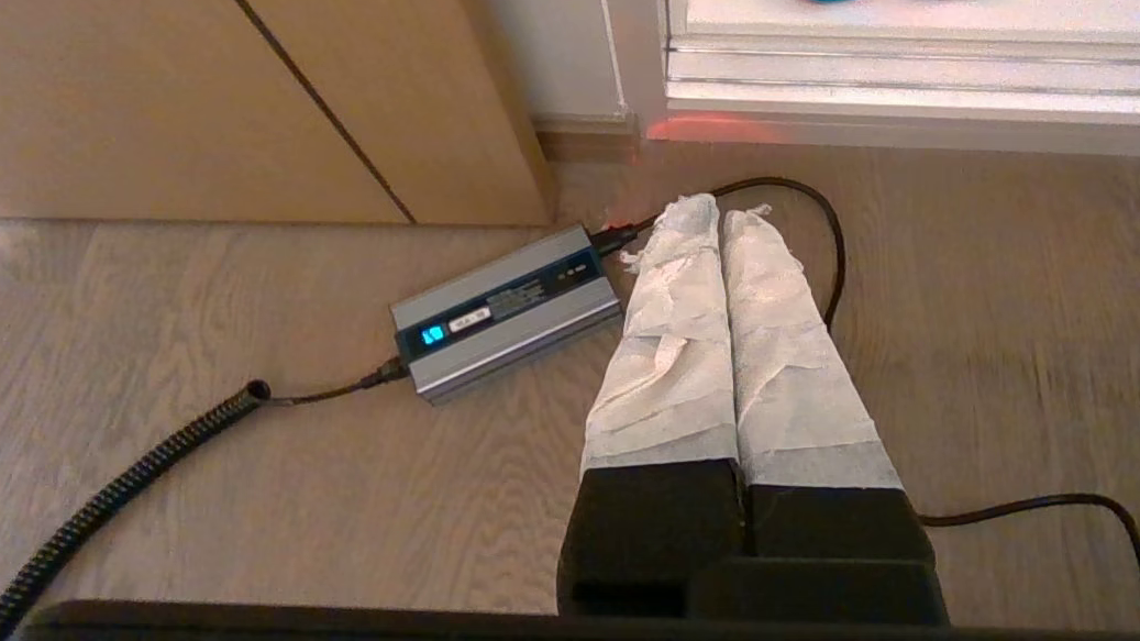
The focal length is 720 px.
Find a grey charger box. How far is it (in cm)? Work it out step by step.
Pixel: (528, 301)
Opposite edges: (403, 360), (601, 268)
Size in the image = sqrt((601 - 403)^2 + (360 - 268)^2) = 218 px
True size ≈ 22.5 cm
Distance from the camera = focal length * true size / size in the image = 720 * 22.5 / 218 = 74.3 cm
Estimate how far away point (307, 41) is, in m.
0.544
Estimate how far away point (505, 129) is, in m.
0.648
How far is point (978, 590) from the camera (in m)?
0.652
